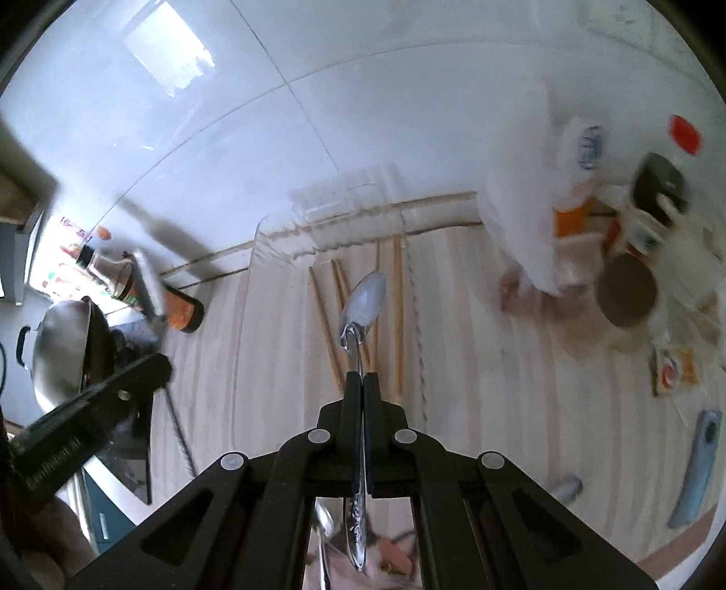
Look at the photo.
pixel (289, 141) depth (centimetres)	22.4
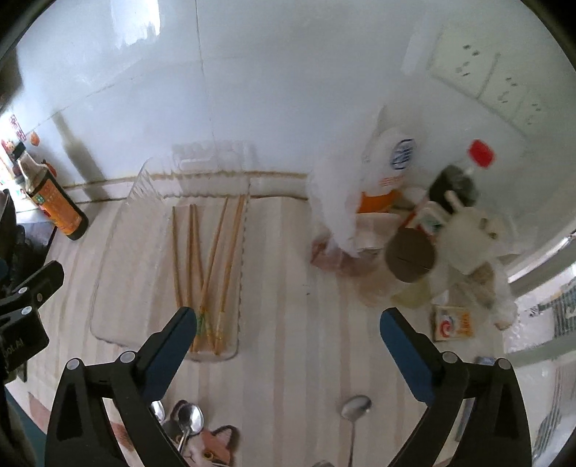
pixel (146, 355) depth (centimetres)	6.3
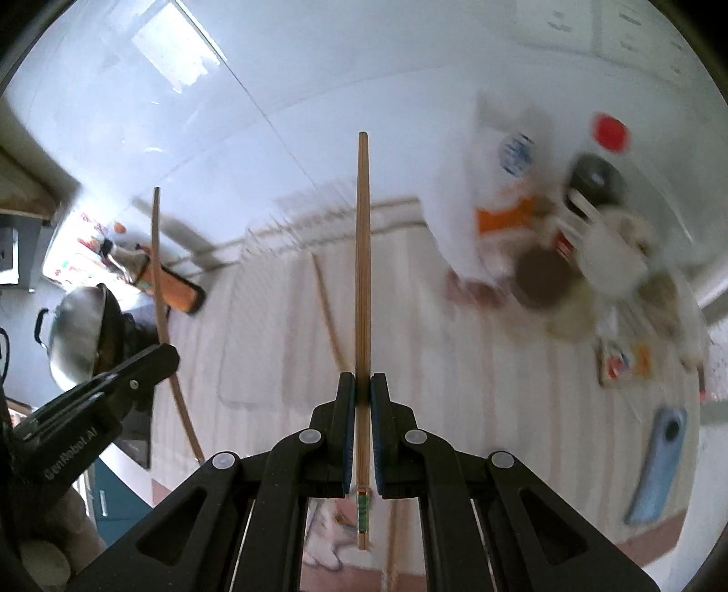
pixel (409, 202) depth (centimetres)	35.5
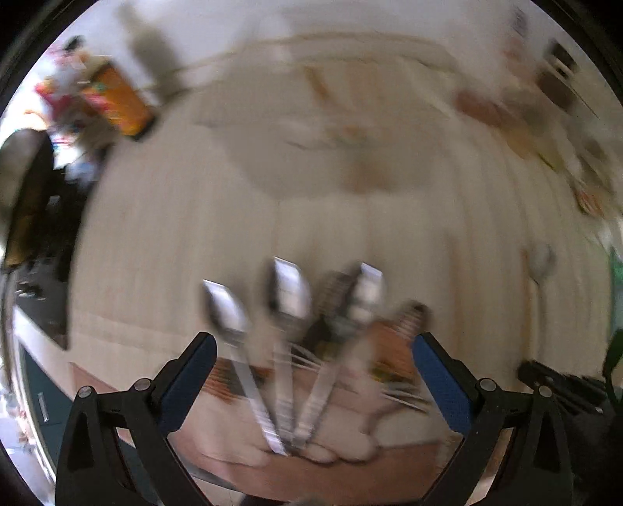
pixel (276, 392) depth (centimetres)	17.2
